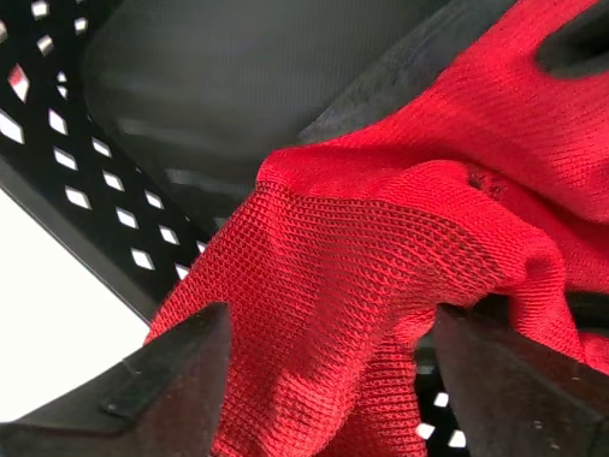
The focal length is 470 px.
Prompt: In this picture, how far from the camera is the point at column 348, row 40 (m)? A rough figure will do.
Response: 0.17 m from the camera.

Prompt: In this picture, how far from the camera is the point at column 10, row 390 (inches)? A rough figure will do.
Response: It's 8 in away.

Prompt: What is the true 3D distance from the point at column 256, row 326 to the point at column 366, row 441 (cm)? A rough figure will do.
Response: roughly 4 cm

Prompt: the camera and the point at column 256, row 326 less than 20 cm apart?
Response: Yes

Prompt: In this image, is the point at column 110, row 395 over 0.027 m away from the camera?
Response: Yes

